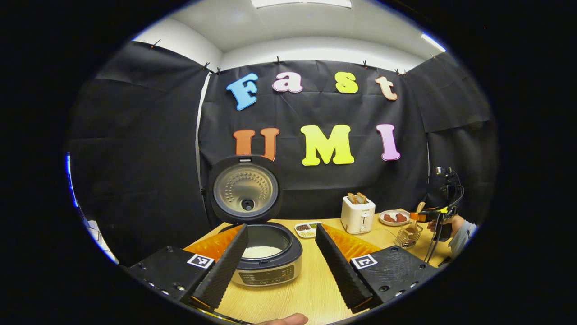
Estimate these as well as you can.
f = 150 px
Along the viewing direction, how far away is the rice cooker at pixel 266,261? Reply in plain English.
The rice cooker at pixel 266,261 sits about 22.7 cm away.

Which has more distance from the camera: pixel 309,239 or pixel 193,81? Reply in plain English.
pixel 193,81

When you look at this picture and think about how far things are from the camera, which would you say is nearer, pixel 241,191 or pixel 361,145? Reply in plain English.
pixel 241,191

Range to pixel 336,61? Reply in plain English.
87.7 cm, roughly.

